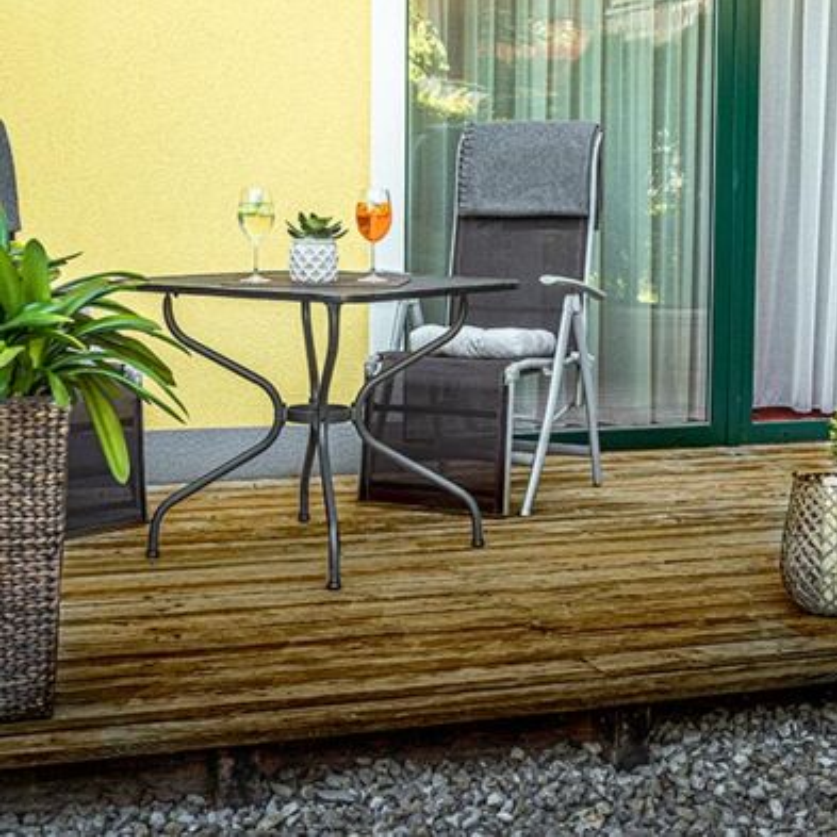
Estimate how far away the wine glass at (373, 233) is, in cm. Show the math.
Opposite edges: (374, 189), (374, 281)
Actual span ~ 23.4 cm
Span in pixels = 281 - 189 = 92 px
Focal length ~ 1760 px
Distance from the camera = focal length * actual span / span in pixels = 1760 * 23.4 / 92 = 447.7 cm
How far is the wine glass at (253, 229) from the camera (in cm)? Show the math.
Opposite edges: (255, 187), (255, 282)
Actual span ~ 23.2 cm
Span in pixels = 282 - 187 = 95 px
Distance from the camera = focal length * actual span / span in pixels = 1760 * 23.2 / 95 = 429.8 cm
